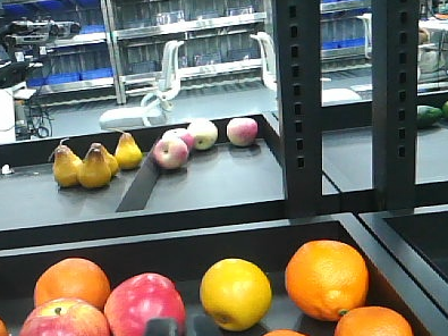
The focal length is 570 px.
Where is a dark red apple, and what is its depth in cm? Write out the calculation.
Position in the image: (149, 295)
Opposite edges: (109, 326), (178, 294)
Apparent size = √((178 − 109)² + (326 − 294)²) = 76 px
Actual size ≈ 8.0 cm
Distance = focal length × actual size / apparent size = 570 × 8.0 / 76 = 60.0 cm
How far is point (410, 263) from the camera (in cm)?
64.9
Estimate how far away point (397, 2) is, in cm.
69.3
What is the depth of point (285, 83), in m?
0.742
